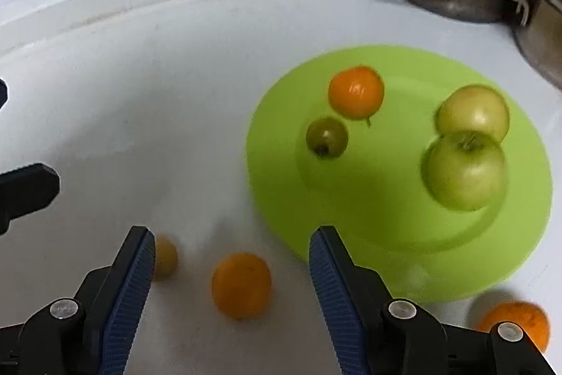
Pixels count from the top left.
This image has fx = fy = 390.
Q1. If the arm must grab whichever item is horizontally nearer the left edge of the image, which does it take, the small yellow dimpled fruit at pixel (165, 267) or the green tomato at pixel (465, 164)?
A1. the small yellow dimpled fruit

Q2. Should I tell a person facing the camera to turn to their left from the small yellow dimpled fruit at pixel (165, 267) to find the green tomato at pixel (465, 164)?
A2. yes

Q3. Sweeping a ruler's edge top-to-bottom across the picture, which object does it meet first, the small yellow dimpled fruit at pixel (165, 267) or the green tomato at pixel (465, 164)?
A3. the green tomato

